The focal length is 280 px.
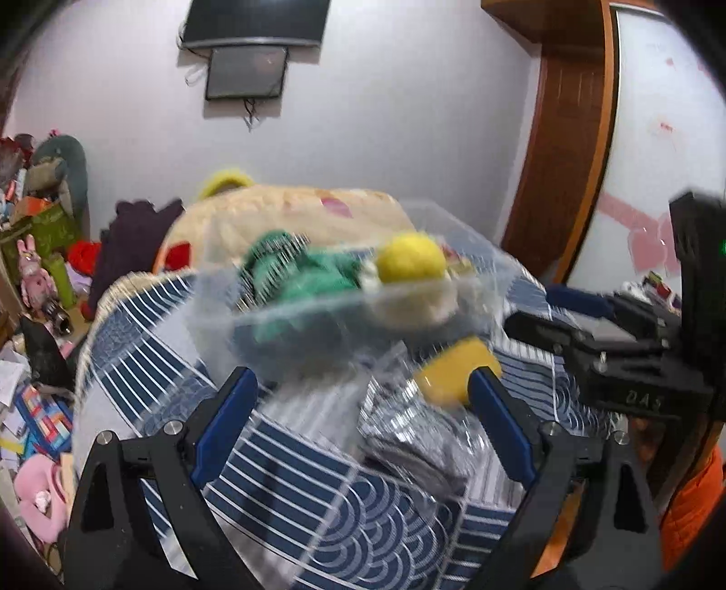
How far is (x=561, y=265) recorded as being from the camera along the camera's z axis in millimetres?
1164

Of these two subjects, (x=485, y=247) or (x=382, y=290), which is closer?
(x=382, y=290)

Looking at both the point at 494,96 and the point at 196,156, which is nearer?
the point at 196,156

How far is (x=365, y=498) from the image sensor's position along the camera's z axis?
132 millimetres

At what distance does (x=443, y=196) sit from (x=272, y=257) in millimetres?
1937

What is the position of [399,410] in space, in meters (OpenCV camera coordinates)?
(0.021, 0.066, 0.147)

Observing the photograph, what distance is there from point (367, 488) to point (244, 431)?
0.288 ft

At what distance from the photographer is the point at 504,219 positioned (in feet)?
7.171

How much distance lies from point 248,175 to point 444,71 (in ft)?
4.550

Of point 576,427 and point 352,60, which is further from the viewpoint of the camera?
point 352,60

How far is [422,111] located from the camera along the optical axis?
1.449 meters

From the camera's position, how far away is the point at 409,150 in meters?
1.582

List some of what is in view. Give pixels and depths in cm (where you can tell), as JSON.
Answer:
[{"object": "sponge", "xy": [449, 375], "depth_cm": 17.2}, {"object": "crinkled clear bag", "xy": [409, 436]}, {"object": "bin", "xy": [218, 318], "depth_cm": 13.6}]

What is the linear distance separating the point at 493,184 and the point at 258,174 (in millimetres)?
1773

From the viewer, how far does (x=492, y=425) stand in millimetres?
85

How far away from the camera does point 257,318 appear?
0.468ft

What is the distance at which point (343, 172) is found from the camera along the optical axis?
1520mm

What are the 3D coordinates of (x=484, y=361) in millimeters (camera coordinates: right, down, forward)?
(87, 49, 183)
